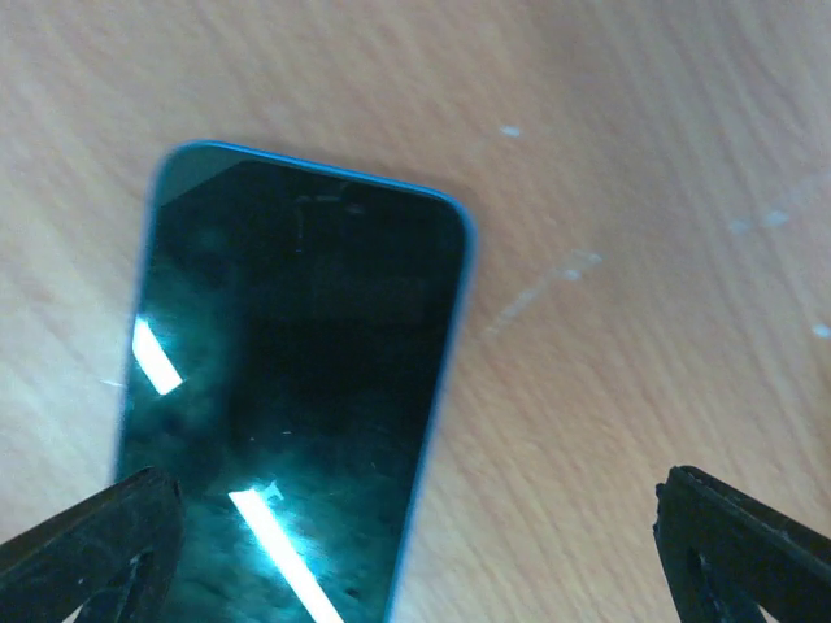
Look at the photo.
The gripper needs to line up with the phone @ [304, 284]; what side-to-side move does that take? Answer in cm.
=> left: 2.7
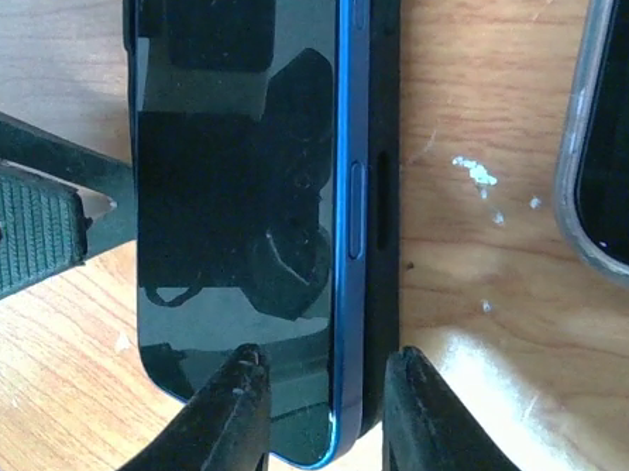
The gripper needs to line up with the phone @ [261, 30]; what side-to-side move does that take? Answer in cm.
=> left: 1.4
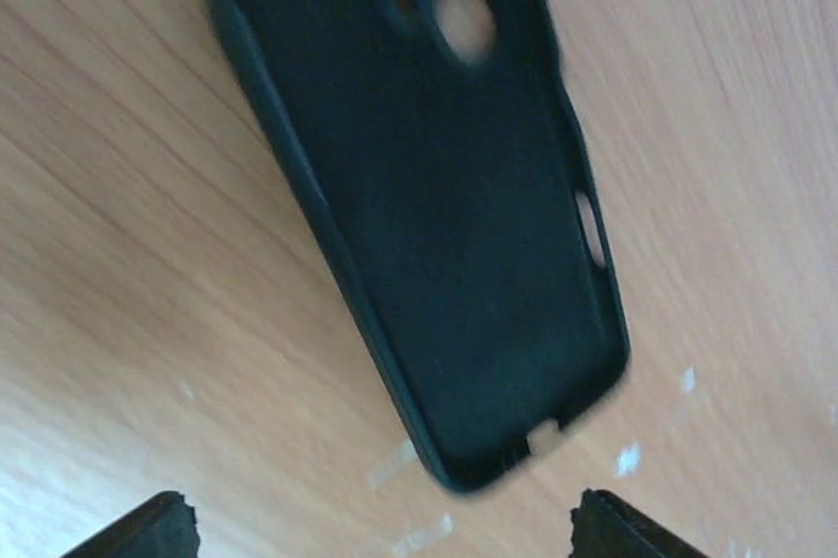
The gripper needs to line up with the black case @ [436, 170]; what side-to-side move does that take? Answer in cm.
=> right: 1.3
